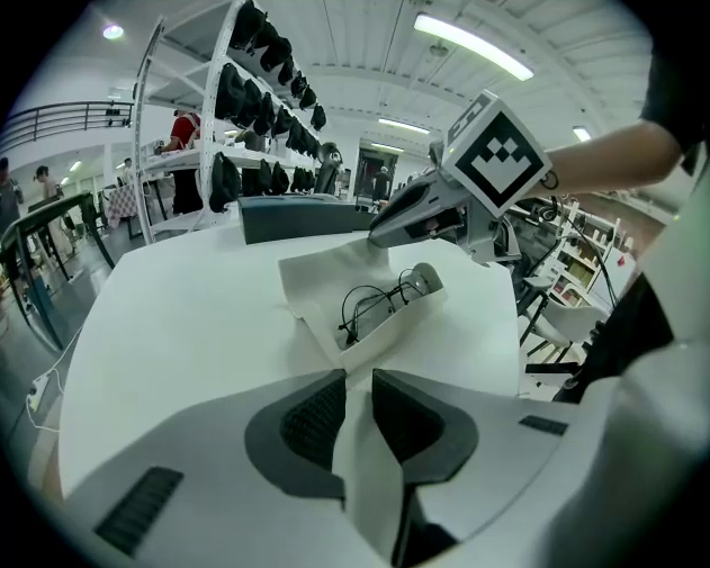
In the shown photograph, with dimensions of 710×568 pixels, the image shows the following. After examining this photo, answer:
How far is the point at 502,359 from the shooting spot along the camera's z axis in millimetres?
138

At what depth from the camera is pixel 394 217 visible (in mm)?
190

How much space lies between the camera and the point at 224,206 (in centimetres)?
63.8

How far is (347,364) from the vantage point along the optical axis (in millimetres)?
124

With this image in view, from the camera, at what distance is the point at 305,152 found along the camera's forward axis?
151.3 centimetres

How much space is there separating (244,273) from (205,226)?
743 millimetres

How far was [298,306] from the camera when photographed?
16.0 centimetres

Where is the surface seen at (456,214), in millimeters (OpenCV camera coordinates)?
(90, -63, 132)

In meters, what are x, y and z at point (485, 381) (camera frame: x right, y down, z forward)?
(0.116, 0.087, 0.116)

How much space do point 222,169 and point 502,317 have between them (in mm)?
1007

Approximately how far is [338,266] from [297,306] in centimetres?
6.1

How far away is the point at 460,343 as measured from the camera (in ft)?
0.506

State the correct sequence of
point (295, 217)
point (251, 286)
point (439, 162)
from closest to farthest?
point (439, 162) < point (251, 286) < point (295, 217)

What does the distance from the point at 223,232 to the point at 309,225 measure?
0.674 ft

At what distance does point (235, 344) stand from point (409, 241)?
0.197 metres

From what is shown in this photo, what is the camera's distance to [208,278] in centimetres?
18.3

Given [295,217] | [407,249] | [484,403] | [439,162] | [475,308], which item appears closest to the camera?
[484,403]

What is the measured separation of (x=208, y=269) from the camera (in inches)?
7.82

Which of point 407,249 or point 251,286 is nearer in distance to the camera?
point 251,286

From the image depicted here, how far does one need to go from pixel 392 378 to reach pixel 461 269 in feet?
1.095

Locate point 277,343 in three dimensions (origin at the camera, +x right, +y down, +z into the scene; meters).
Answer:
(-0.064, 0.049, 0.128)

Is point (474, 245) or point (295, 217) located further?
point (295, 217)

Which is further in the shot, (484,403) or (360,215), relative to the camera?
(360,215)
